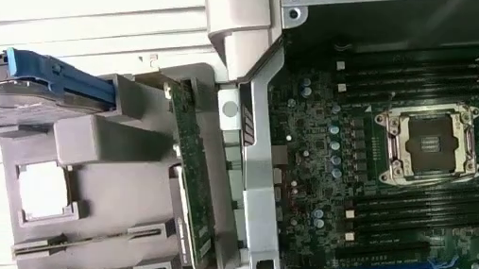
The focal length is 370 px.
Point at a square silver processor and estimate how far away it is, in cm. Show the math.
Location: (430, 141)
Edges: (387, 147), (473, 140)
Apparent size = √((473 − 387)² + (147 − 140)²) = 86 px
Real size ≈ 8.4 cm
Distance from the camera = focal length × real size ÷ apparent size = 370 × 8.4 ÷ 86 = 36.1 cm
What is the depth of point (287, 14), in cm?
20.9
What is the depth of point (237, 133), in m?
0.38
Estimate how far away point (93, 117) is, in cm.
22.9
